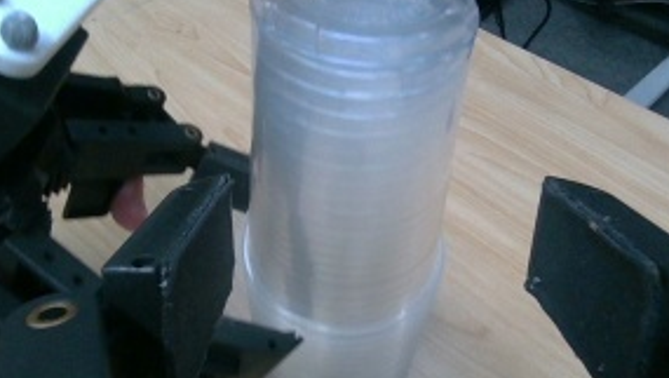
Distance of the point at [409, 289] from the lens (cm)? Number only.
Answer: 16.1
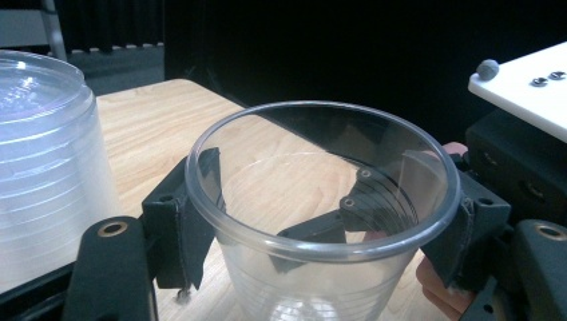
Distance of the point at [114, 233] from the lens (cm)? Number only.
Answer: 6.8
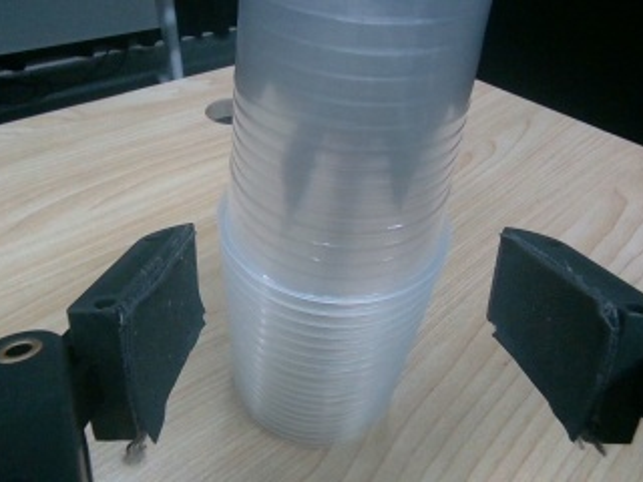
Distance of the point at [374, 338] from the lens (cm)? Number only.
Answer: 12.5
